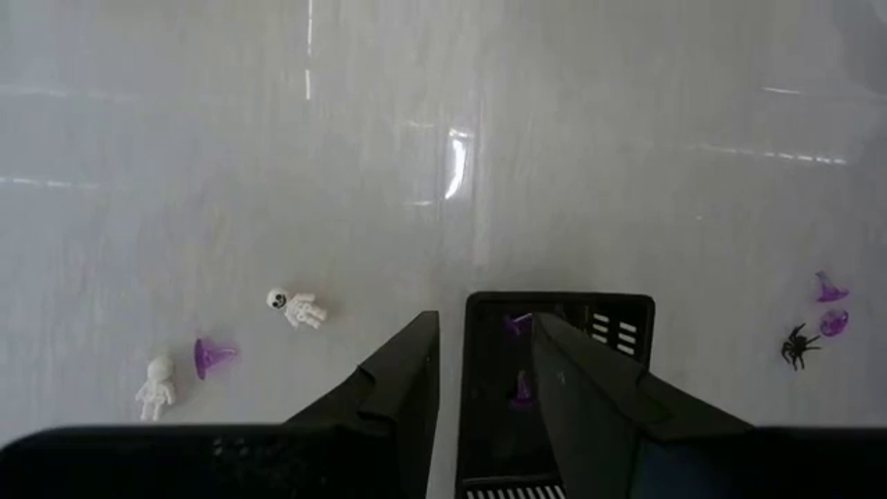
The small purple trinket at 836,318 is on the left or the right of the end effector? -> right
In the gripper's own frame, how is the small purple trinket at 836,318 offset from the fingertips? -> 297 mm right, 113 mm down and 218 mm forward
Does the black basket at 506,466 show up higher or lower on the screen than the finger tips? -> lower
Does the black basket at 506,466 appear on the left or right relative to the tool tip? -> right
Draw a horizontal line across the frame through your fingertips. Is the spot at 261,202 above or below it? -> above
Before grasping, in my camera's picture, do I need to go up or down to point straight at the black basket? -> down
